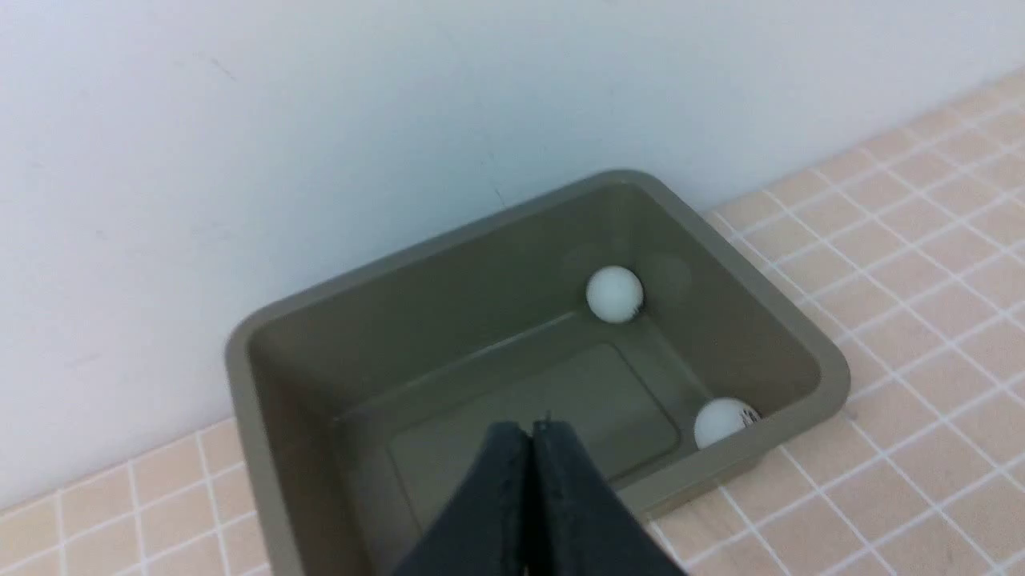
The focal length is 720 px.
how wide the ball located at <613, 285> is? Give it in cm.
The real-world width of the ball located at <613, 285> is close to 3.9 cm.

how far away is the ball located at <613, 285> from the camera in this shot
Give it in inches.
The depth of the ball located at <613, 285> is 19.7 in.

